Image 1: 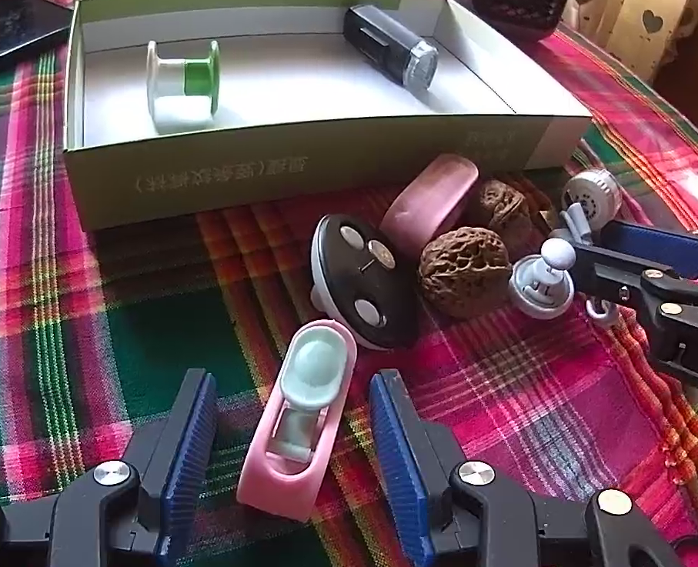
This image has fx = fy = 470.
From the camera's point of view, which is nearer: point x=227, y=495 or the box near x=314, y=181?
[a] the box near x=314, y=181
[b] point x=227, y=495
b
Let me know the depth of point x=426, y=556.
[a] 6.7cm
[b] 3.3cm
a
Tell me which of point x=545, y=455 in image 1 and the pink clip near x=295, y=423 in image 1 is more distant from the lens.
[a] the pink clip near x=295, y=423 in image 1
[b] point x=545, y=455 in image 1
b
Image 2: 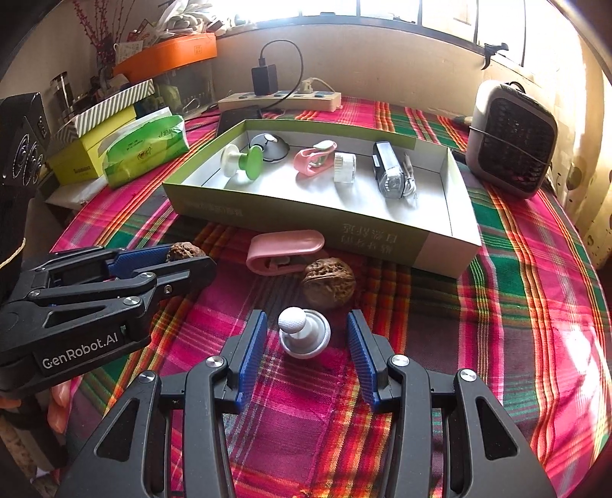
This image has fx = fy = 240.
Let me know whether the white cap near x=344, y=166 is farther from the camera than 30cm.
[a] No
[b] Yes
a
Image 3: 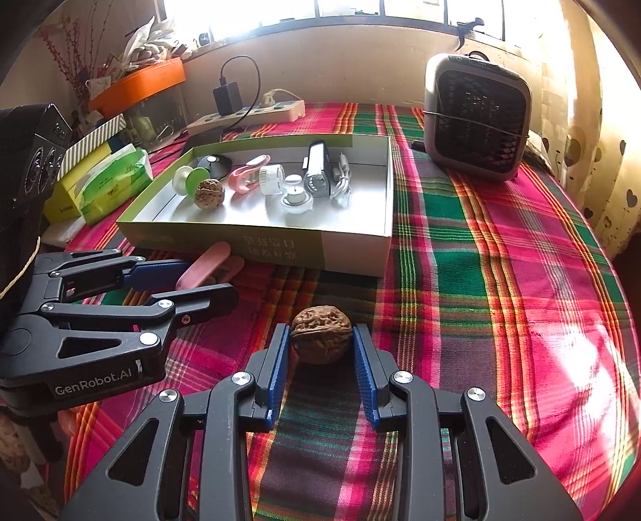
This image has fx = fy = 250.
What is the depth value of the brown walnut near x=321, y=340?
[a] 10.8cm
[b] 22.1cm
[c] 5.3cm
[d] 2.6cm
a
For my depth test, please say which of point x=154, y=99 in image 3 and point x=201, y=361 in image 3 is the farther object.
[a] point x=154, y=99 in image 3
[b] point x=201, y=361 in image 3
a
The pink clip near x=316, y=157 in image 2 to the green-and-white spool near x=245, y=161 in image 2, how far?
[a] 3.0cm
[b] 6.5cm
b
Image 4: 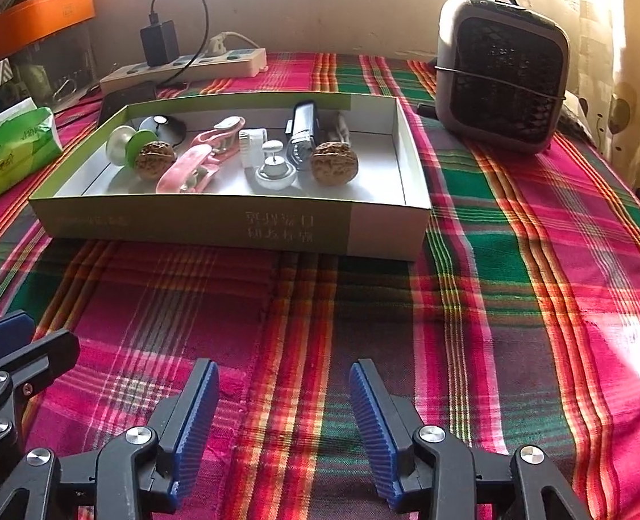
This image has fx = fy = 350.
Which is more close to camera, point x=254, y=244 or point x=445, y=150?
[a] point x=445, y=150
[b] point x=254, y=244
b
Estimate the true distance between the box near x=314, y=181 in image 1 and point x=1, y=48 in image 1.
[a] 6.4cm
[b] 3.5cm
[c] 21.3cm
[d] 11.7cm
c
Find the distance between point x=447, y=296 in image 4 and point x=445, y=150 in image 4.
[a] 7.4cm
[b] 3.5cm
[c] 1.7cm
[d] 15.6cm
d
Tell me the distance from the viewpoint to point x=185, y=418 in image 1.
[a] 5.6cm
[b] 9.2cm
b
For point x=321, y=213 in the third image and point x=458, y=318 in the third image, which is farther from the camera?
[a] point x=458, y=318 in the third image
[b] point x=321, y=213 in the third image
b
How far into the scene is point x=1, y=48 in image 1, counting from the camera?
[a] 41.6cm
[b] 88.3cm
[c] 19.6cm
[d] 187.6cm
c
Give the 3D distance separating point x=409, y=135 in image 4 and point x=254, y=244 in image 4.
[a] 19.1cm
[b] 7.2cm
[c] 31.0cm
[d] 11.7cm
d
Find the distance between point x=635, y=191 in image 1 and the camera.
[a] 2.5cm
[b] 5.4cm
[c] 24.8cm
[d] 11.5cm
c
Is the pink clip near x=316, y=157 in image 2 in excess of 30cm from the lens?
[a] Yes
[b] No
b
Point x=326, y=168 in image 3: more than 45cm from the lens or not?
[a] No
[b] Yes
a
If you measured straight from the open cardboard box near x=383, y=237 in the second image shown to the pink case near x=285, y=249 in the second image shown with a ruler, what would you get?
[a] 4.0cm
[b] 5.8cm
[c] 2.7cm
b
